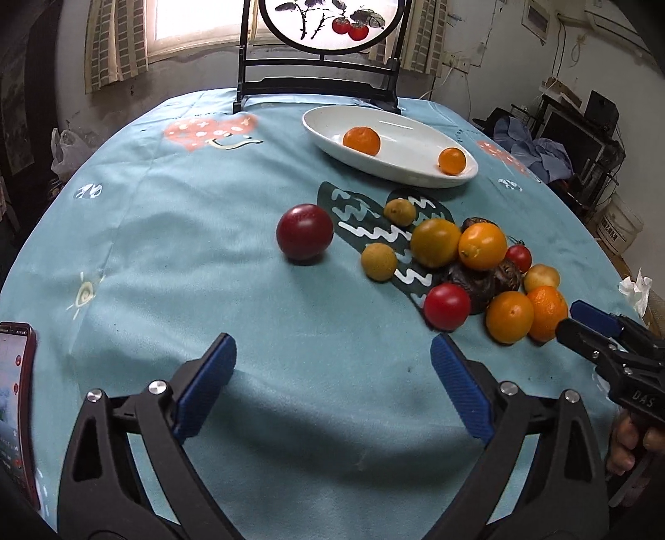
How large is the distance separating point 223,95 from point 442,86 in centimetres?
109.6

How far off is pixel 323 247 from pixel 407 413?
4.66 inches

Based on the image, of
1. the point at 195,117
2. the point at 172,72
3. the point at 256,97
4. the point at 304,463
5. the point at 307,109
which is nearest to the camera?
the point at 304,463

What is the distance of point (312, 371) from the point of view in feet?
0.431

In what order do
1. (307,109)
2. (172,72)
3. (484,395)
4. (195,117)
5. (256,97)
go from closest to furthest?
1. (484,395)
2. (195,117)
3. (307,109)
4. (256,97)
5. (172,72)

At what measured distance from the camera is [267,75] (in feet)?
2.865

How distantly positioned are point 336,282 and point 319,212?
0.162 ft

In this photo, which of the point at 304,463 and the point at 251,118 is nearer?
the point at 304,463

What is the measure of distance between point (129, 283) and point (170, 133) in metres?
0.282

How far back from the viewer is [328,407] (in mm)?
110

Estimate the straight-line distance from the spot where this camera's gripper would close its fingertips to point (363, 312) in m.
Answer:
0.037

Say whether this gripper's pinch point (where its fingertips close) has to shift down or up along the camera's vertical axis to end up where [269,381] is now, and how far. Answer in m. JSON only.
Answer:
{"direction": "down", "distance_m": 0.027}

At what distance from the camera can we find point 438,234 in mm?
176

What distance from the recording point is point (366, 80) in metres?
0.970

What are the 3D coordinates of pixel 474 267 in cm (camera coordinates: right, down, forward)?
(9.8, 0.3, 15.8)

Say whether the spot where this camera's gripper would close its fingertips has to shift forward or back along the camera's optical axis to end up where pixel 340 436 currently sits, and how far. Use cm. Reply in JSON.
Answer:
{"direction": "back", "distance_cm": 3.3}

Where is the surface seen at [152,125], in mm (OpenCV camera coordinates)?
(-323, -247, 324)

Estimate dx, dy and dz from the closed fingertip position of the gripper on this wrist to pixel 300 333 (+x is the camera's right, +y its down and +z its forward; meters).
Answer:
(-0.019, 0.007, 0.016)

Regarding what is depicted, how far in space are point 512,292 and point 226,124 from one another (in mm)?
437

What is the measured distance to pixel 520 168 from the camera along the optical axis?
1.355ft

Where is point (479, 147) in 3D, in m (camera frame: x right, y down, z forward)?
(0.309, -0.244, 0.434)

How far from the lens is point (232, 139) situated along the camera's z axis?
1.002ft

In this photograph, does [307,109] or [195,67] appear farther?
[195,67]

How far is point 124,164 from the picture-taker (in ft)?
0.795

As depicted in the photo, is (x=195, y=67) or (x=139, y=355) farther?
(x=195, y=67)

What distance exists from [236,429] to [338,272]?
122 millimetres

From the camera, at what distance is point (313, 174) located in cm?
26.2
